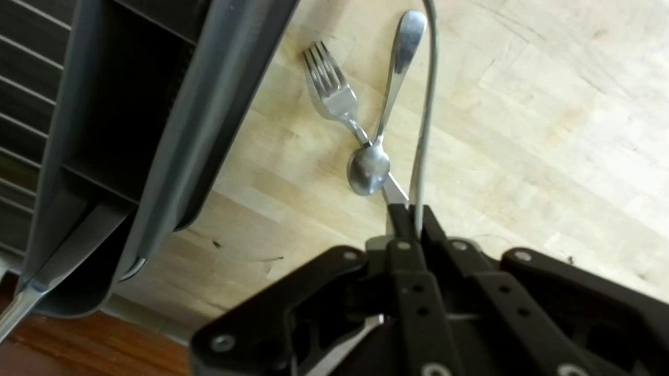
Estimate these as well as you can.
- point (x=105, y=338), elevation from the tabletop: 14 centimeters
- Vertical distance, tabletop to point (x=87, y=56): 15 centimeters
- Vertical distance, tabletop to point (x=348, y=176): 0 centimeters
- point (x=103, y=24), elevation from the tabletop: 14 centimeters
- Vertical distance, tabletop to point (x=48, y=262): 14 centimeters
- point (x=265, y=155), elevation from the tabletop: 0 centimeters
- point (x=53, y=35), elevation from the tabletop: 5 centimeters
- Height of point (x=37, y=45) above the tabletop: 5 centimeters
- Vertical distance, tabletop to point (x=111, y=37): 13 centimeters
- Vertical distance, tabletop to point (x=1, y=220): 11 centimeters
